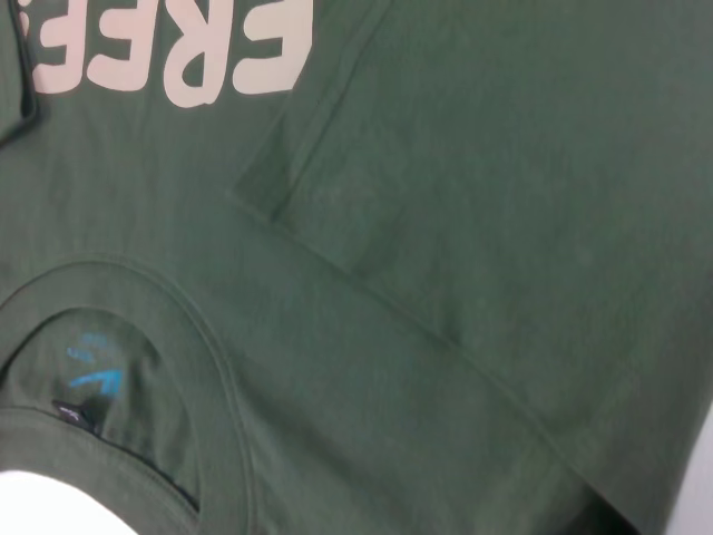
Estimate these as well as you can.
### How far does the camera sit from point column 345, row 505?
0.222 metres

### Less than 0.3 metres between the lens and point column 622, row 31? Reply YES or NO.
YES

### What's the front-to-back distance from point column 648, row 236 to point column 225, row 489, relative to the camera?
0.061 metres

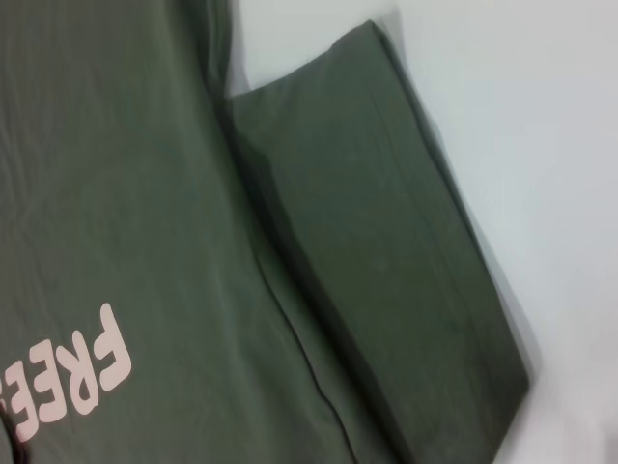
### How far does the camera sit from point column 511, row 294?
0.204 metres

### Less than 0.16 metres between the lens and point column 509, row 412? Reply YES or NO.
NO

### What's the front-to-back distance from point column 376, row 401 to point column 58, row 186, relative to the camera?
0.142 metres

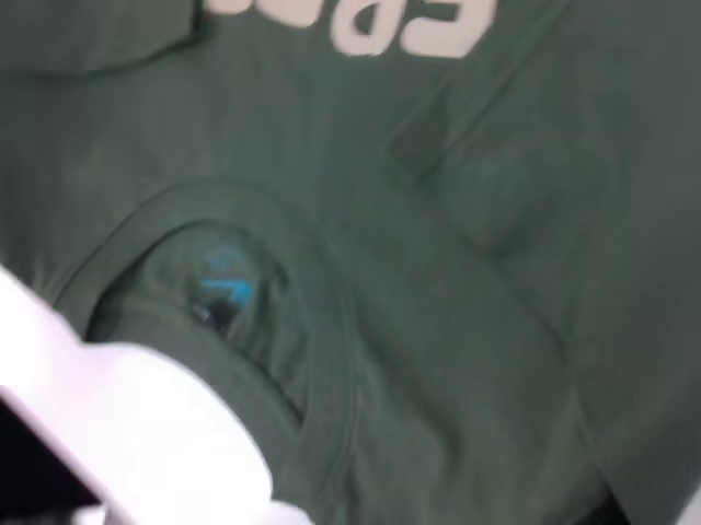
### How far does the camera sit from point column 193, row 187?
0.313 metres

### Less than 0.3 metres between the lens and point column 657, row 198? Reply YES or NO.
YES

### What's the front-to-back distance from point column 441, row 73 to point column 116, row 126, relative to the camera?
0.092 metres

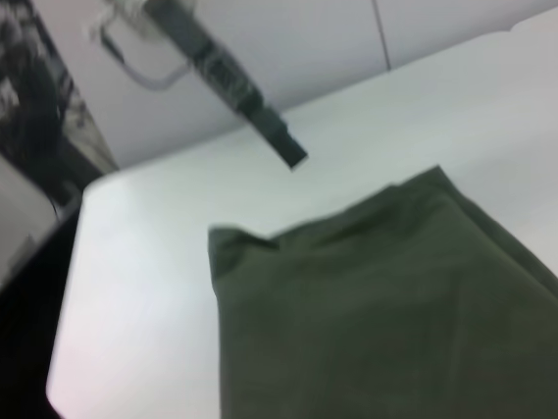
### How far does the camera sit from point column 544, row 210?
0.440 metres

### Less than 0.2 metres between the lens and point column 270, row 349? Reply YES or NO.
NO

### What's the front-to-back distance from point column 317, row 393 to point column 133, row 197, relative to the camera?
0.345 metres

